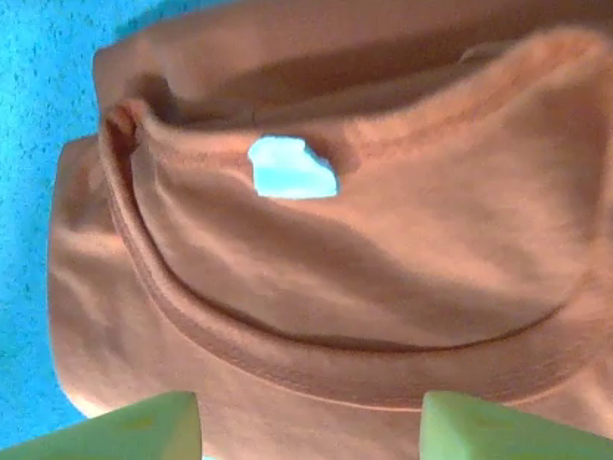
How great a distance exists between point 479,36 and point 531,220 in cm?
4.8

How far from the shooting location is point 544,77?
0.372 ft

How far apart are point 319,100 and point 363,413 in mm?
85

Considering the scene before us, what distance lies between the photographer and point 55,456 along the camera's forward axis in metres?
0.072

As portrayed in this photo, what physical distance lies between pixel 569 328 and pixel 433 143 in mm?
50

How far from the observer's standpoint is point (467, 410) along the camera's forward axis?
8.2 centimetres

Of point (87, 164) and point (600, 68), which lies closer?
point (600, 68)

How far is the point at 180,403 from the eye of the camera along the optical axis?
0.280 ft

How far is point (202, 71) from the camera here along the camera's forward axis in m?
0.185

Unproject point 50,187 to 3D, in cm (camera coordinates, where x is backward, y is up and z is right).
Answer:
(-30.9, 2.3, -13.8)

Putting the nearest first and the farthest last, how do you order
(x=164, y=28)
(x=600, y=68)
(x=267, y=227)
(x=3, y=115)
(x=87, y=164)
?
1. (x=600, y=68)
2. (x=267, y=227)
3. (x=164, y=28)
4. (x=87, y=164)
5. (x=3, y=115)

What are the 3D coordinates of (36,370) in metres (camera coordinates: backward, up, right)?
(-0.359, -0.087, -0.168)

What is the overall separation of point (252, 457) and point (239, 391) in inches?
0.89

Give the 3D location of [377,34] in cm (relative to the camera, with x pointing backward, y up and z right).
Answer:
(-15.3, 5.3, 1.9)

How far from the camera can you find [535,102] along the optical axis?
11.7 centimetres

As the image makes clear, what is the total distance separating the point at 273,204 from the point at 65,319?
0.403 ft

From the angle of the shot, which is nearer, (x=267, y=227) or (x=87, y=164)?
(x=267, y=227)

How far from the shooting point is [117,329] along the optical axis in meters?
0.218

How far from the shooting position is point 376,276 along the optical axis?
6.02 inches

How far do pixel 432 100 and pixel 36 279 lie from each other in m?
0.288

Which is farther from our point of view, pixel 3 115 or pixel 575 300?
pixel 3 115

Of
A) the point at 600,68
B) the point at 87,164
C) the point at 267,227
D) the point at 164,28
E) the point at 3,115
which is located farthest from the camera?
the point at 3,115

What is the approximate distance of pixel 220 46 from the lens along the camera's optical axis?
18.0cm
